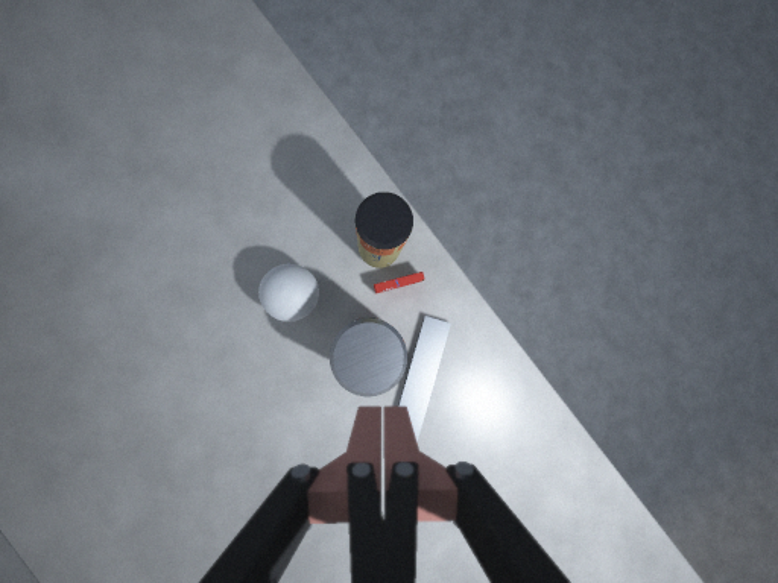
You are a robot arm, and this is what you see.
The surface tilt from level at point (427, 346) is 0°.
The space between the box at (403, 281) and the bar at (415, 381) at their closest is 4.3 cm.
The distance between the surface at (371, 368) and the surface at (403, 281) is 12.7 cm.
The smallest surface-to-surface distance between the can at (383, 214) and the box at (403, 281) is 1.9 cm.
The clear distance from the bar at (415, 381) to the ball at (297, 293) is 13.2 cm.
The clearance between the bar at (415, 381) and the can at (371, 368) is 2.0 cm.
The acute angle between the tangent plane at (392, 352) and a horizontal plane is 0°.
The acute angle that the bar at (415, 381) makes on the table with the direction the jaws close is 73°.
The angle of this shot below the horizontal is 85°.
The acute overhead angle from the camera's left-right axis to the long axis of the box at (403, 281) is 15°.
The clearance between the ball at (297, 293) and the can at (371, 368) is 4.2 cm.
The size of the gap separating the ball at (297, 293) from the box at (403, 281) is 6.5 cm.
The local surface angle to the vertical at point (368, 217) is 89°.
